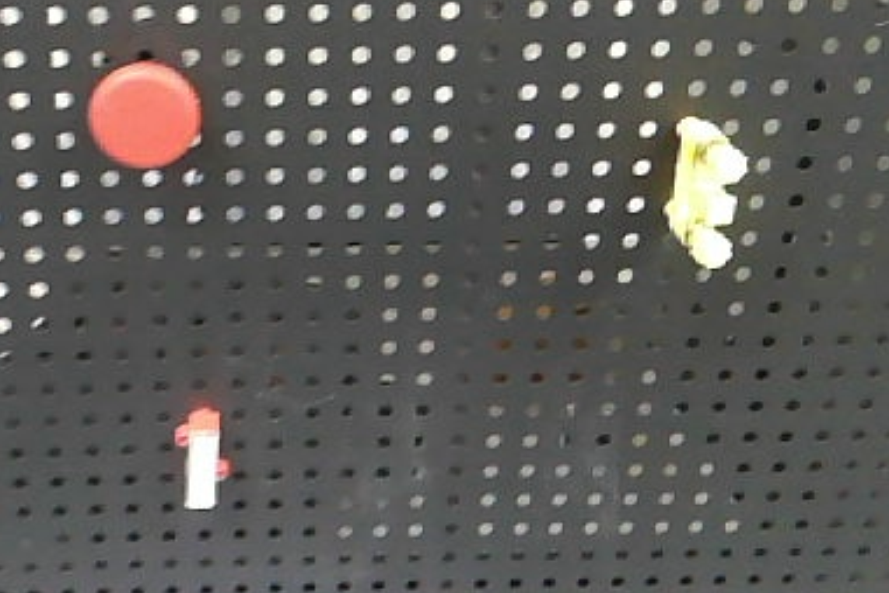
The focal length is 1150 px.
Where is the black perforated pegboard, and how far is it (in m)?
(40, 227), 0.446 m
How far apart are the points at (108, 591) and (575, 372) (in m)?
0.232
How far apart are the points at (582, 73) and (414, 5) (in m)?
0.069
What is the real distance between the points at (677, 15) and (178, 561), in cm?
31.3
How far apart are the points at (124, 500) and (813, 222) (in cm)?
30.9
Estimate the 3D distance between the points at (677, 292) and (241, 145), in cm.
19.0
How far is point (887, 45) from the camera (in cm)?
42.8
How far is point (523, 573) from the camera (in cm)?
53.1
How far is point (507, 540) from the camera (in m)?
0.522
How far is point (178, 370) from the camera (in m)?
0.478
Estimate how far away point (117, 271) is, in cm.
45.6
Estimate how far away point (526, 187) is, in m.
0.446
